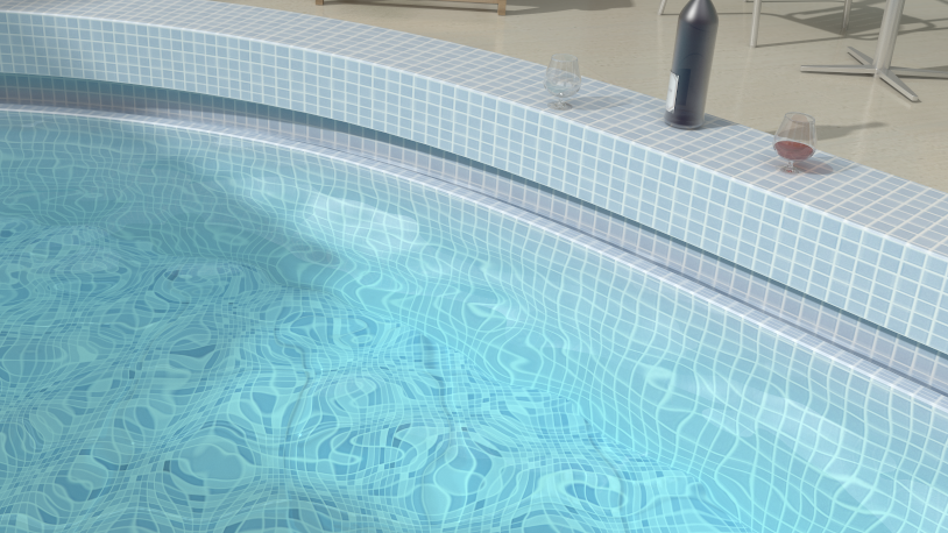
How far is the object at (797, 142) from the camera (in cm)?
245.0
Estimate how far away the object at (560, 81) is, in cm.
275.3
